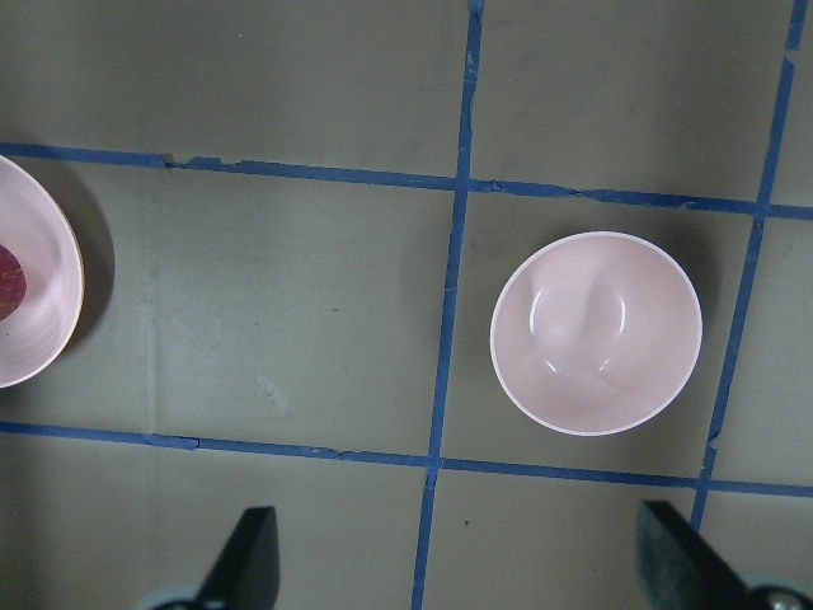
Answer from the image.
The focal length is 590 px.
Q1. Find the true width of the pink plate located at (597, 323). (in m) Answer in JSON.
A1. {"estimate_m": 0.150}

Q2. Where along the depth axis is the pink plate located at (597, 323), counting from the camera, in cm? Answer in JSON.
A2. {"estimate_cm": 48.0}

